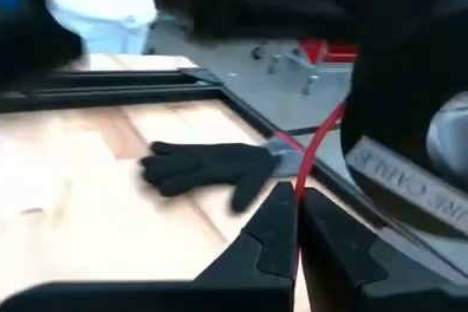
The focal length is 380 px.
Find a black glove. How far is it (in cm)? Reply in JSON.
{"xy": [184, 167], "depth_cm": 42.5}
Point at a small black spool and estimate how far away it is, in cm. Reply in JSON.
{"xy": [421, 67], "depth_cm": 8.7}
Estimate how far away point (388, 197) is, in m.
0.11
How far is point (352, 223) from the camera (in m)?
0.08
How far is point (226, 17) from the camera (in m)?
0.10
